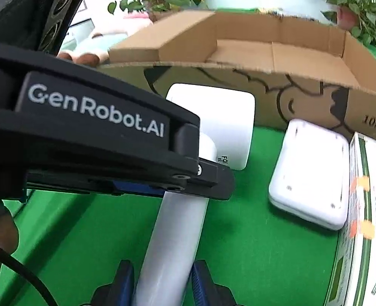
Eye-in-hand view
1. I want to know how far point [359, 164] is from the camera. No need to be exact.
135 mm
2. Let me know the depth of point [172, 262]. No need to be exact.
101 mm
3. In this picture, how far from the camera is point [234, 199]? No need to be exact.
167 mm
